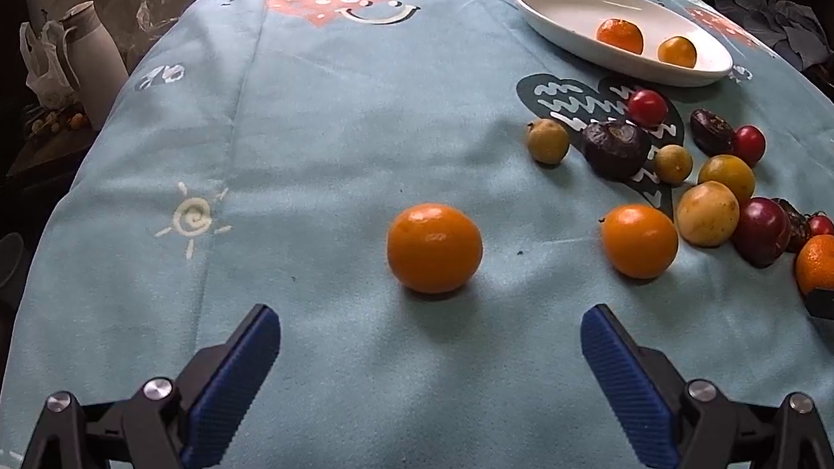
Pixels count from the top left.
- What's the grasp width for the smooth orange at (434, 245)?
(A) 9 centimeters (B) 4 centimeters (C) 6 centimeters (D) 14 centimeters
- B
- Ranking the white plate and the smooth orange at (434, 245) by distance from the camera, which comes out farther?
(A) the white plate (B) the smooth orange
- A
